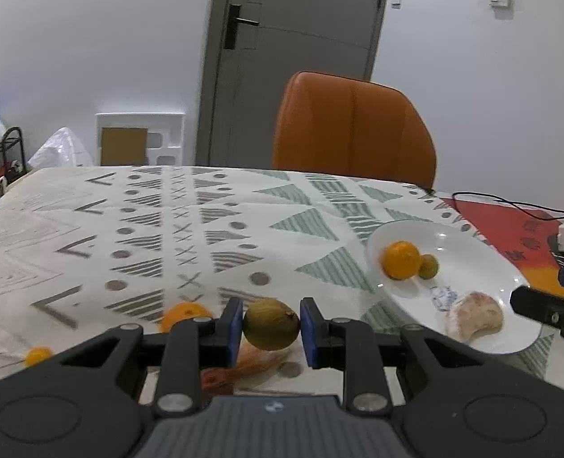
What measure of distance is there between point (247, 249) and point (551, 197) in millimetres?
906

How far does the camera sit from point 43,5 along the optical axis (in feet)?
3.366

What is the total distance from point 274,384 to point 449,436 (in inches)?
7.11

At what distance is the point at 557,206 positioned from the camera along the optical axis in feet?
2.284

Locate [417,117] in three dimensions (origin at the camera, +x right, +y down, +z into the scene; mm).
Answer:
(372, -303, 821)

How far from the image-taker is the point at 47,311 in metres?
0.207

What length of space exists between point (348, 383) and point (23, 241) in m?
0.353

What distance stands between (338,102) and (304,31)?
3.156 ft

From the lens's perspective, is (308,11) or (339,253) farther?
(308,11)

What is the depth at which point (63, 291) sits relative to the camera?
8.99 inches

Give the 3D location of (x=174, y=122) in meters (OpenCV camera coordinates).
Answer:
(-0.530, -0.531, 1.534)

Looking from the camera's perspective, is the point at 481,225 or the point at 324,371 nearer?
the point at 324,371

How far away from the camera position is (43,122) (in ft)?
4.404

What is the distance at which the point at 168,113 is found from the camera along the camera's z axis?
1503mm

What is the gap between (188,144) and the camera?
1.626 meters

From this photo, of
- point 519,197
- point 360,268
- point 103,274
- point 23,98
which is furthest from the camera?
point 23,98

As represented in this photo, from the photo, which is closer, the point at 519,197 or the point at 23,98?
the point at 519,197

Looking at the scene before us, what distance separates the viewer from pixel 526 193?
2.658 ft

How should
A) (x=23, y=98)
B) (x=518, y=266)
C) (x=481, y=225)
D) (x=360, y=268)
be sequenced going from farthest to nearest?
1. (x=23, y=98)
2. (x=481, y=225)
3. (x=518, y=266)
4. (x=360, y=268)

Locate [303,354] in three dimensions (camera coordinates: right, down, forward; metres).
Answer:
(0.016, 0.093, 0.235)

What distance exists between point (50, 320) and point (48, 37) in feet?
5.520

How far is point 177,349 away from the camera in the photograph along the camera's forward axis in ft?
0.264
